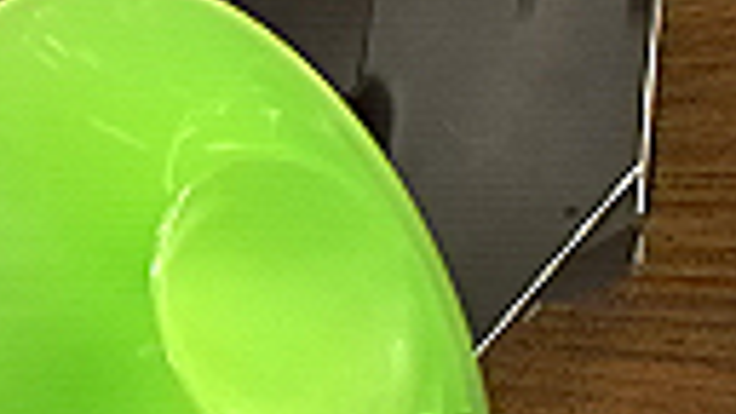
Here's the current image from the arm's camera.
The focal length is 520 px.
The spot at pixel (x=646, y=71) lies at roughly 15 inches from the camera.
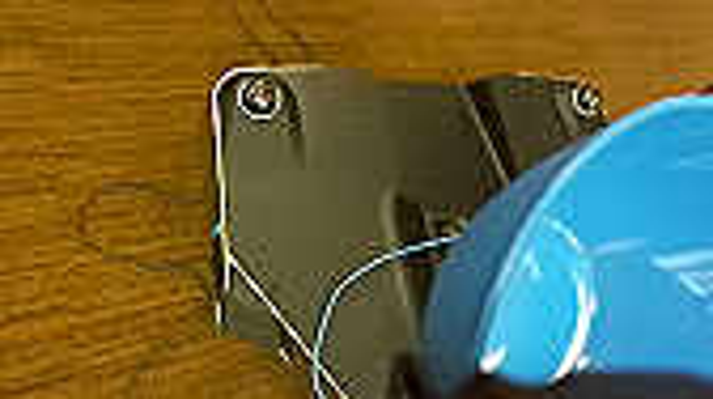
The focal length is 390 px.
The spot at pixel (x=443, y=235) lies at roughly 18 inches from the camera.
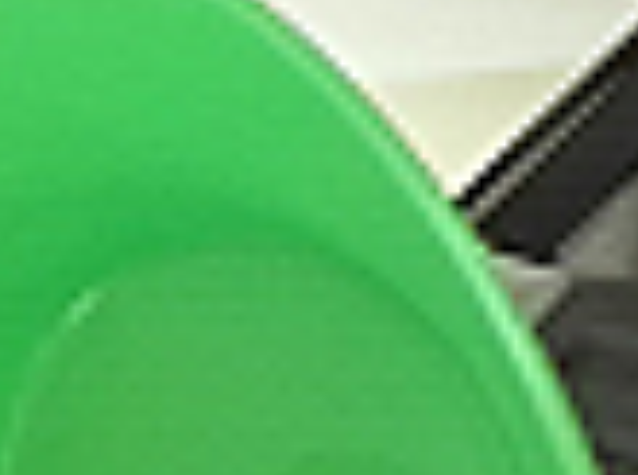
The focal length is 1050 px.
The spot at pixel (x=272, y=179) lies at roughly 5 inches from the camera.
